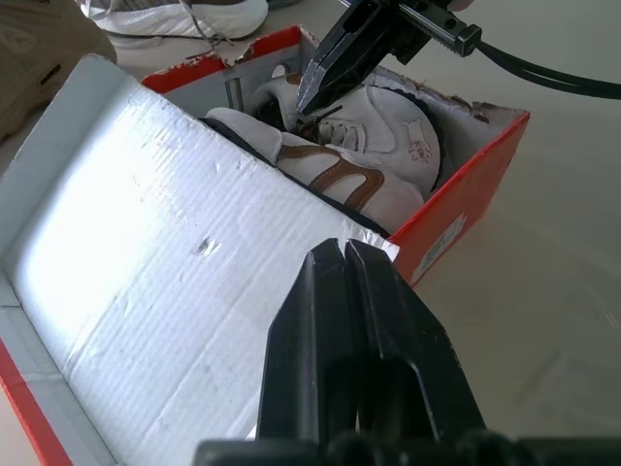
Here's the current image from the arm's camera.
How far is the flopped-open lid at (166,292) from where the picture was taken? [cm] Answer: 15.6
what is distance of the spot at pixel (83,281) to the camera
[cm] Answer: 17.9
Where along the depth axis is the spot at pixel (391,50), counting from the camera? [cm] Answer: 22.3
